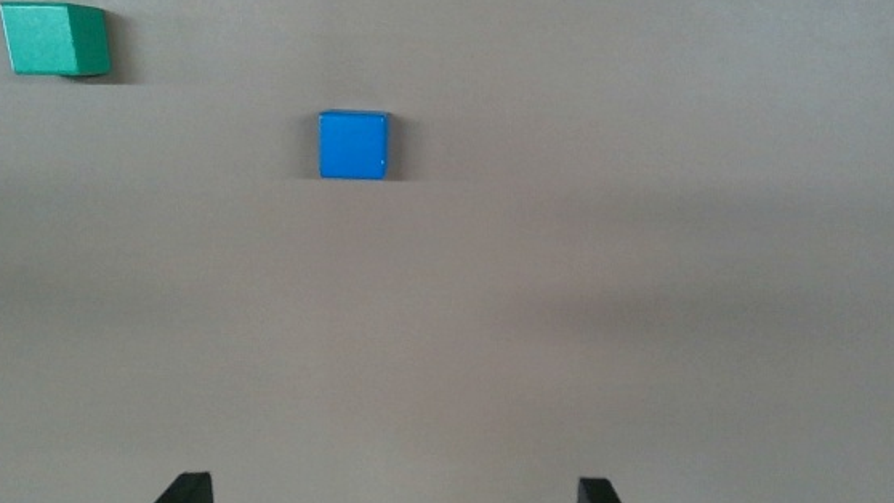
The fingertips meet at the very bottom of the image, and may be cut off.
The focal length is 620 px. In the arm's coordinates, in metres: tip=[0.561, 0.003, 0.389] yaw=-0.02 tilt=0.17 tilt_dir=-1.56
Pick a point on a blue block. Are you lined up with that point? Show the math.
Blue block: at (354, 135)
Going straight down, the gripper lands at: (422, 207)
Error right in the image: about -0.050 m
Error up in the image: about 0.066 m
Image right, in the arm's axes = (cos(yaw), sin(yaw)) = (cos(-0.02), sin(-0.02)) = (1.000, -0.020)
Image up, in the arm's axes = (-sin(yaw), cos(yaw)) = (0.020, 1.000)
Move = error right * image right + error up * image up = -0.050 * (1.000, -0.020) + 0.066 * (0.020, 1.000) = (-0.049, 0.067) m
Target = tip + move = (0.561, 0.003) + (-0.049, 0.067) = (0.512, 0.070) m
Length of the move = sqrt((-0.049)^2 + 0.067^2) = 0.083 m
Lined up (within 0.02 m)? 0.083 >= 0.02, so no
